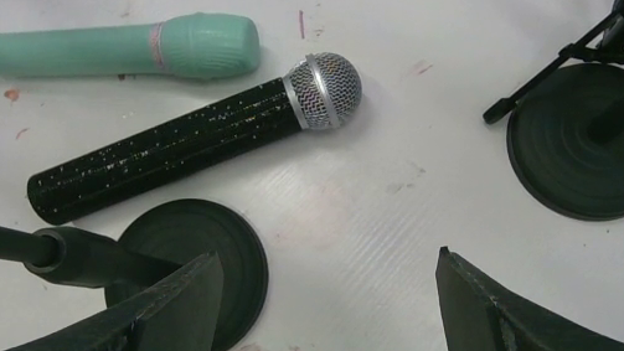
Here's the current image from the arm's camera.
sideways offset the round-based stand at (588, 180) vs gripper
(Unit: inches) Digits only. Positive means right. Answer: 6.4
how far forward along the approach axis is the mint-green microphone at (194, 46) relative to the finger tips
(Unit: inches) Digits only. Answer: 8.4
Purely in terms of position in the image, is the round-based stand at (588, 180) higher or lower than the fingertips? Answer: higher
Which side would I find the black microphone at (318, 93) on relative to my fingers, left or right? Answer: left
